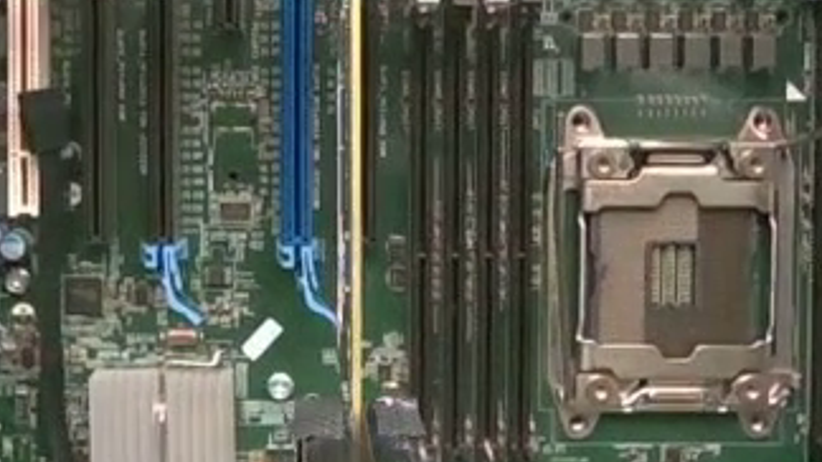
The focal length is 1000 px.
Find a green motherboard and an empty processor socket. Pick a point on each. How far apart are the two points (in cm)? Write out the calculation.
Green motherboard: pixel (221, 166), depth ≈ 31.2 cm
Empty processor socket: pixel (678, 270), depth ≈ 30.7 cm
Offset across the image ≈ 14.5 cm
Depth offset = 31.2 - 30.7 = 0.5 cm
Distance = sqrt(offset across the image^2 + depth offset^2) = sqrt(14.5^2 + 0.5^2) = 14.5 cm
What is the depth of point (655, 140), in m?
0.307
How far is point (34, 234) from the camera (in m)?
0.311
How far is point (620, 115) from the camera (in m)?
0.309
